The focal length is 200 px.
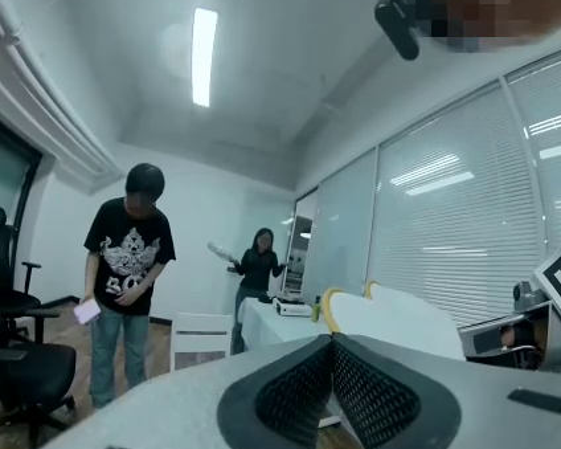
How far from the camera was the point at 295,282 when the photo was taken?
299.2cm

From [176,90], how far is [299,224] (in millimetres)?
2847

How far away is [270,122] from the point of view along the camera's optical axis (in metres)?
3.19

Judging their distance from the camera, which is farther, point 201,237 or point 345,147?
point 201,237

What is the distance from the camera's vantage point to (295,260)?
3.10m

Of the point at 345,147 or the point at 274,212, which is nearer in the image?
the point at 345,147

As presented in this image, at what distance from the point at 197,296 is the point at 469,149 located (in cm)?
337.7

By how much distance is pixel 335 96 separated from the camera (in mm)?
2379

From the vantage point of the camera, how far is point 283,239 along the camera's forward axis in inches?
128.78

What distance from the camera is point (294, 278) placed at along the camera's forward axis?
3027 mm

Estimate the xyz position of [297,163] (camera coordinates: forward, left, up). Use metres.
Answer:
(3.618, -0.283, 1.128)

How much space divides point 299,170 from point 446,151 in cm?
280.8

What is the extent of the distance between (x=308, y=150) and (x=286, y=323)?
114.21 inches

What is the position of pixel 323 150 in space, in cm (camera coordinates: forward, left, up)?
(272.2, -58.5, 107.0)

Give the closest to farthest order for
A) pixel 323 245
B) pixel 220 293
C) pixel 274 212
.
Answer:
1. pixel 323 245
2. pixel 220 293
3. pixel 274 212

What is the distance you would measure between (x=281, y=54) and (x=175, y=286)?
10.686 ft

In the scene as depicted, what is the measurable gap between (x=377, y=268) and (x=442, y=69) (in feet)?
5.26

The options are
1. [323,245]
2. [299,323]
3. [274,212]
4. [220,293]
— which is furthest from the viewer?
[274,212]

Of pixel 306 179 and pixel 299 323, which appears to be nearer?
pixel 299 323

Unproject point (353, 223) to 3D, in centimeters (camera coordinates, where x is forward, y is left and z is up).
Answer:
(165.0, -63.5, 1.6)

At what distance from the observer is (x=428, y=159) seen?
103.0cm

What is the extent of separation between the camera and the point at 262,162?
3.44 metres

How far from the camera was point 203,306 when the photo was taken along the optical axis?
2811mm
